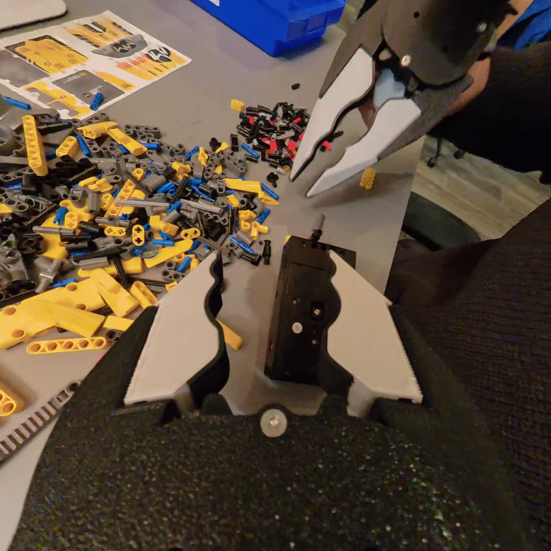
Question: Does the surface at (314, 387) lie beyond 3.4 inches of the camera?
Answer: yes

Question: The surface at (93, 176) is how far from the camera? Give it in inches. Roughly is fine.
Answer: 8 inches

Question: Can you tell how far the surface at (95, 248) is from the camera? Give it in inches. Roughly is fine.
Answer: 7 inches

